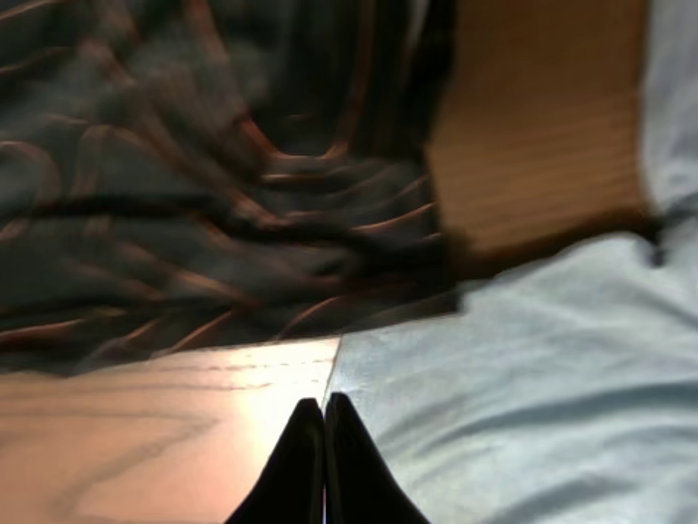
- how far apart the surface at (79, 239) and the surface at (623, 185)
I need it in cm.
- 21.8 centimeters
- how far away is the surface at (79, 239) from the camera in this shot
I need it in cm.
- 19.4 centimeters
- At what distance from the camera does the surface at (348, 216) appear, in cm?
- 18.8 centimeters
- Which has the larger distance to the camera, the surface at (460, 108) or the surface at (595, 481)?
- The surface at (595, 481)
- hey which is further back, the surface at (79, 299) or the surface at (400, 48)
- The surface at (79, 299)
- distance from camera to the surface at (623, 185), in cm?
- 18.1 centimeters
